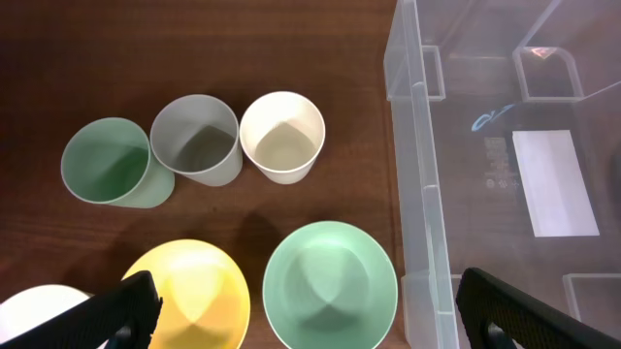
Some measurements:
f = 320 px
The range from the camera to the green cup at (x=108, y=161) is 0.314 m.
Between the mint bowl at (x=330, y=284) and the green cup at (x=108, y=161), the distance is 0.257 m.
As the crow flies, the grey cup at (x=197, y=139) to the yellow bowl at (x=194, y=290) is 0.158 m.
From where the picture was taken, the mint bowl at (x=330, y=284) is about 0.323 m away.
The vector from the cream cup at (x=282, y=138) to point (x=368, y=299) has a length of 0.194 m.
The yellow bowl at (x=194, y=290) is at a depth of 0.318 m.
